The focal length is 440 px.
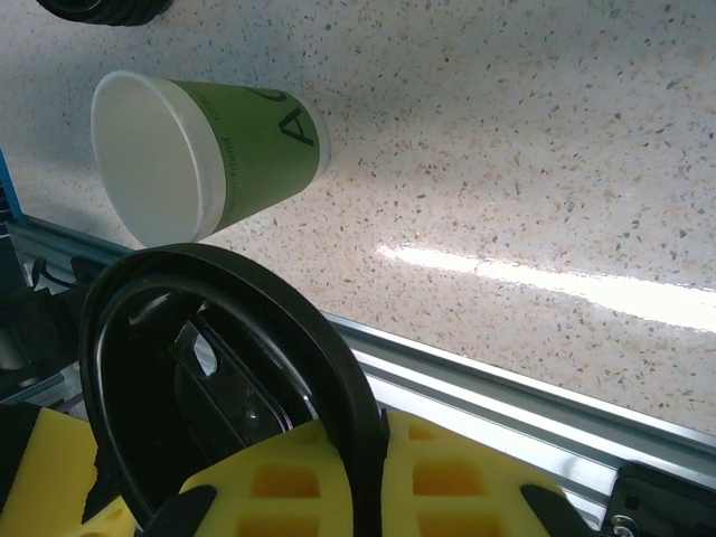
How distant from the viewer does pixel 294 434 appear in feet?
0.260

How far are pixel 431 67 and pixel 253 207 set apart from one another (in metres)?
0.118

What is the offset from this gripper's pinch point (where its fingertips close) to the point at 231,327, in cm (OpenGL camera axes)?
(-3.2, 2.2, -1.2)

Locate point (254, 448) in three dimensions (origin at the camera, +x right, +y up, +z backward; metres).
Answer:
(-0.018, -0.030, -0.074)

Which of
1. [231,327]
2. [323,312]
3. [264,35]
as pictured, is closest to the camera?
[231,327]

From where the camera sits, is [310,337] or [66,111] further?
[66,111]

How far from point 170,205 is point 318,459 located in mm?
177

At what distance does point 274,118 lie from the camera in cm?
23.3

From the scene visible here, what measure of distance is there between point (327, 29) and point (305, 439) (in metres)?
0.243

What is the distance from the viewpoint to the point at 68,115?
1.473 feet

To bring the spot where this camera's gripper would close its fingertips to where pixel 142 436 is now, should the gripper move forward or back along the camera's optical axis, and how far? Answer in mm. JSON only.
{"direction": "forward", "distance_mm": 28}

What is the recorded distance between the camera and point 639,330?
211 millimetres

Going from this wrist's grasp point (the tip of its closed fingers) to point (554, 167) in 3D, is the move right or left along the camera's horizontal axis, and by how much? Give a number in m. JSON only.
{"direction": "right", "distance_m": 0.092}

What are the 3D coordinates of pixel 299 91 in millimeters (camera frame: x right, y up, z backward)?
(-38, 115, -276)

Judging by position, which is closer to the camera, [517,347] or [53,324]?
[517,347]

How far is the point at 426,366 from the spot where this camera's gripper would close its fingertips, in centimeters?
20.7

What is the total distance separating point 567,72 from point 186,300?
0.186 meters

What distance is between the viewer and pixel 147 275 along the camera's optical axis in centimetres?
9.3

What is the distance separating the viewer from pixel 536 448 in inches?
10.41

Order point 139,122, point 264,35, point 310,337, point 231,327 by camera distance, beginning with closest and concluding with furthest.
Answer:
point 310,337 < point 231,327 < point 139,122 < point 264,35

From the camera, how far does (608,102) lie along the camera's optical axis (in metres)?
0.187

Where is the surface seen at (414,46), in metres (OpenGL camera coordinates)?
(0.028, 0.118, -0.226)

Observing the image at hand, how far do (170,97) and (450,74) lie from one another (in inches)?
5.27

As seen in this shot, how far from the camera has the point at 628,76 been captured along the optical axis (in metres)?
0.180

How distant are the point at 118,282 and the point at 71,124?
45.6cm

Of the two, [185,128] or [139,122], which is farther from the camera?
[139,122]

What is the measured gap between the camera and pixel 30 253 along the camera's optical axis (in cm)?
64.6
